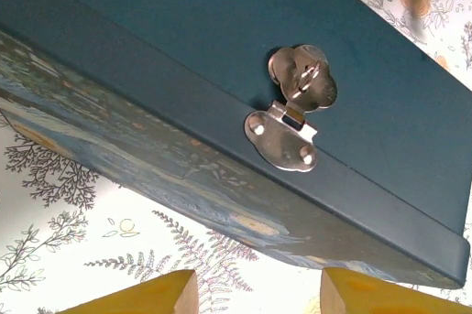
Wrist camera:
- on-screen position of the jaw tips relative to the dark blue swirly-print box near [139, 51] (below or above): below
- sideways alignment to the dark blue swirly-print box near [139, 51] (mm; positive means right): -29
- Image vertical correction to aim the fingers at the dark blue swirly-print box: up
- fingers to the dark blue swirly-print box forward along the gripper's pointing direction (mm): 18
